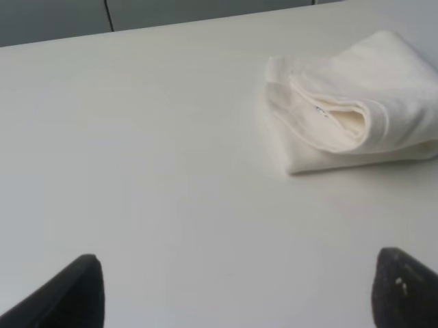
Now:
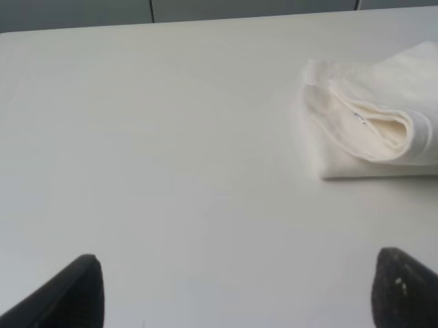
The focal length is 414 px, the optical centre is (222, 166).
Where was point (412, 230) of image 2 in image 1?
[379, 216]
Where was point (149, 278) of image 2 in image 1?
[123, 289]
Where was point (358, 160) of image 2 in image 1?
[322, 152]
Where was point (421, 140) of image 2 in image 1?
[379, 128]
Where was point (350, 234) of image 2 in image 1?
[320, 225]
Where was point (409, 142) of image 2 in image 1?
[368, 131]
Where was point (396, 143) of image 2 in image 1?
[357, 133]
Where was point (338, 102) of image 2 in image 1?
[299, 97]
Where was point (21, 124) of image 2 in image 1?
out of view
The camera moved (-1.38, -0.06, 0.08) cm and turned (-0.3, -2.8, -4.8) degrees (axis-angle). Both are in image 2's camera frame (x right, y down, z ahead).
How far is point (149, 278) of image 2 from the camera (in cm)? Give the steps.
In image 1: (123, 289)
Lens distortion: small
Corrected for the turn = (123, 289) rotated by (0.3, 2.8, 4.8) degrees = (135, 278)
Parallax in x = 135 - 149 = -14 px
Pixels from centre = 135 - 222 = -87 px
Depth = (focal length * move right - pixels from centre * move ahead) / parallax = (414 * (-1.38) - (-87) * 0.08) / (-14) = (-571.32 - (-6.96)) / (-14) = -564.36 / (-14) = 40.3 cm
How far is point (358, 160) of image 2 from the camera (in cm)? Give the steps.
In image 1: (322, 152)
Lens distortion: small
Corrected for the turn = (322, 152) rotated by (0.3, 2.8, 4.8) degrees = (345, 159)
Parallax in x = 345 - 358 = -13 px
Pixels from centre = 345 - 222 = 123 px
Depth = (focal length * move right - pixels from centre * move ahead) / parallax = (414 * (-1.38) - 123 * 0.08) / (-13) = (-571.32 - 9.84) / (-13) = -581.16 / (-13) = 44.7 cm
